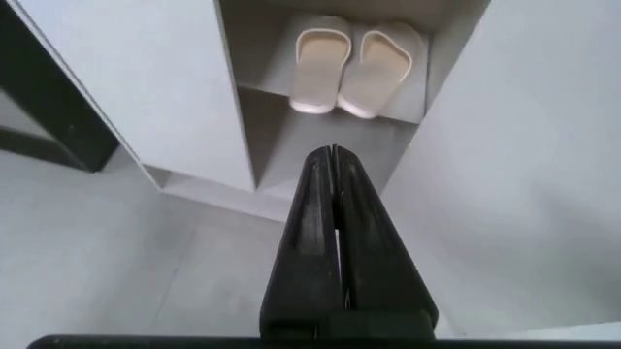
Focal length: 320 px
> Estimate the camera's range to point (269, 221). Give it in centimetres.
80
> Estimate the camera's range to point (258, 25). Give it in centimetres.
59
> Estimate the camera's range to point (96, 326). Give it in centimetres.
71
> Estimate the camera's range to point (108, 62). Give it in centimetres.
47
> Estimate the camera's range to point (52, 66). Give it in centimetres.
66
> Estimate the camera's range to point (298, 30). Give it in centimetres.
57
